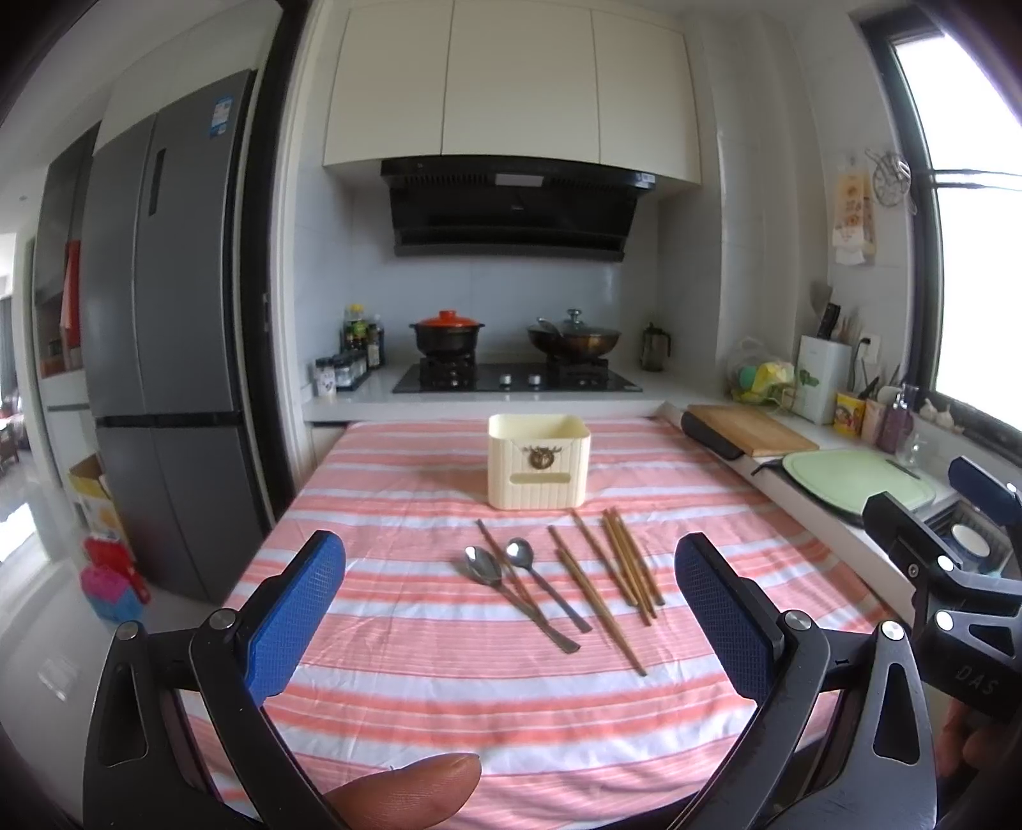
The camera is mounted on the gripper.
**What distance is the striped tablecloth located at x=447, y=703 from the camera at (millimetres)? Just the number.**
292

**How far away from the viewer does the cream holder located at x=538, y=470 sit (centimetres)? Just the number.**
61.4

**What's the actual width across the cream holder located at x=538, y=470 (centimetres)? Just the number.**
16.1

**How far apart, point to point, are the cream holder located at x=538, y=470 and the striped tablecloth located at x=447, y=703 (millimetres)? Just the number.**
384

